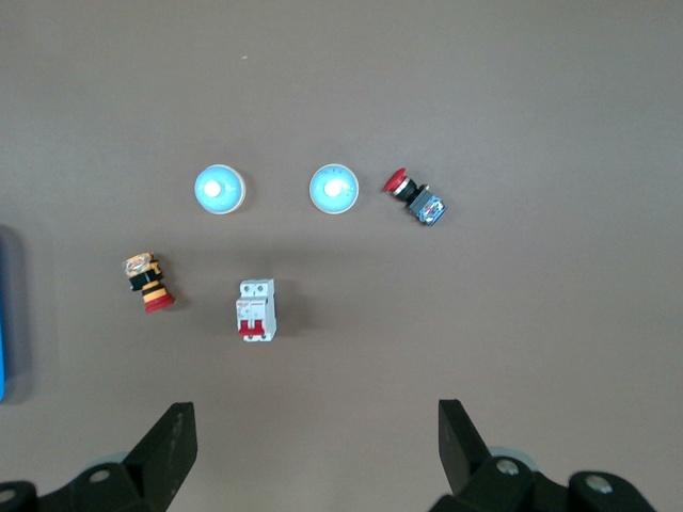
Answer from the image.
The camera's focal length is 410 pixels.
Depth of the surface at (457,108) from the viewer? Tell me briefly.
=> About 20.7 inches.
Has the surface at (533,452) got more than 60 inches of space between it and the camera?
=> nope
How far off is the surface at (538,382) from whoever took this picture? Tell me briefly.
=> Roughly 22.5 inches.
